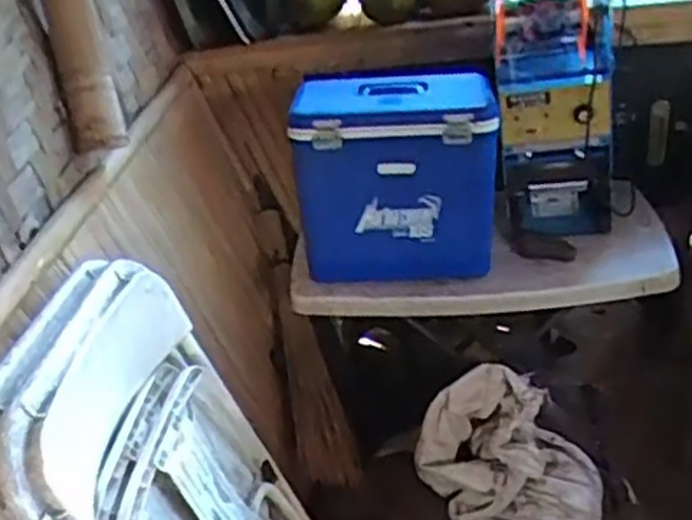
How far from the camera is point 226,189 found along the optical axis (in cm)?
178.8

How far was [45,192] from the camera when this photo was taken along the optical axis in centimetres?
118.9

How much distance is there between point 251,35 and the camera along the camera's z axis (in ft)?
6.209

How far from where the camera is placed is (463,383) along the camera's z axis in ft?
5.192

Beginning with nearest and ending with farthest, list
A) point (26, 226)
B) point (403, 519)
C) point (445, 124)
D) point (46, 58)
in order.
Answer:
point (26, 226) < point (46, 58) < point (445, 124) < point (403, 519)

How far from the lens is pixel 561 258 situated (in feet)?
5.250

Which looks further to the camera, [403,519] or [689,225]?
[689,225]

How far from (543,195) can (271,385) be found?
2.227ft

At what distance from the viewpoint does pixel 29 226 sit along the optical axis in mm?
1128

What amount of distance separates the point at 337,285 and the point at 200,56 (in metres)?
0.635

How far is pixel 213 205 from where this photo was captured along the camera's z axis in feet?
5.589

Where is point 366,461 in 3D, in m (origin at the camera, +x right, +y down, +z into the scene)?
(0.041, 0.415, 1.678)

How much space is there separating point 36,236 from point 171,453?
1.191 ft

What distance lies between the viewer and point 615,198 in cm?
168.2

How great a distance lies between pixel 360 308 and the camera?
1.550 metres

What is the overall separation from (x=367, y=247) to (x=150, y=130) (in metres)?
0.452

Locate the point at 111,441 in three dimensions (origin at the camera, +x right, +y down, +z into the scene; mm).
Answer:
(-277, 214, 975)

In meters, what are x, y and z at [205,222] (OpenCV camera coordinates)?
(-0.278, -0.073, 1.645)

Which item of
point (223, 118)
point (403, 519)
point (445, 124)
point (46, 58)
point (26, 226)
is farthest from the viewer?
point (223, 118)

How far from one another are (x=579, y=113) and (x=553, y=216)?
236mm

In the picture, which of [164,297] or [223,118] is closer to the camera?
[164,297]

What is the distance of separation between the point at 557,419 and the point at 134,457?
1128mm
